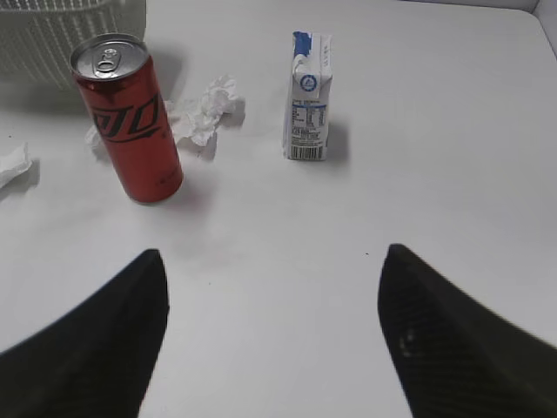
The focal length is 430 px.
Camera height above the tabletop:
31.5 cm
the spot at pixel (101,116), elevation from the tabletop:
10.3 cm
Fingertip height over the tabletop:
20.4 cm
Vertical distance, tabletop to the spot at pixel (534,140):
0.0 cm
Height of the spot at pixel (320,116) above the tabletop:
5.9 cm
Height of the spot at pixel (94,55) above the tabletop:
13.7 cm
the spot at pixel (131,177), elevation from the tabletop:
3.6 cm
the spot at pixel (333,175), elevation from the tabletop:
0.0 cm
